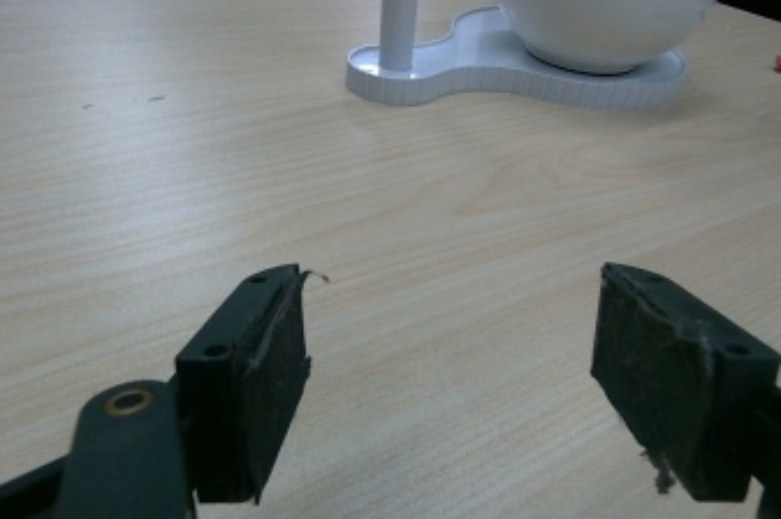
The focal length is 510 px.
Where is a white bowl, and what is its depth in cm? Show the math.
Pixel: (596, 26)
Opposite edges: (513, 28), (694, 28)
Apparent size = 694 - 513 = 181 px
True size ≈ 10.4 cm
Distance from the camera = focal length · true size / apparent size = 510 · 10.4 / 181 = 29.3 cm
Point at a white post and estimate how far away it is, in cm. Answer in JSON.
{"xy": [397, 22], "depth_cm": 28.0}
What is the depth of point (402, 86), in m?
0.285
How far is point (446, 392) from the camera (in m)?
0.146
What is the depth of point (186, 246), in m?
0.181
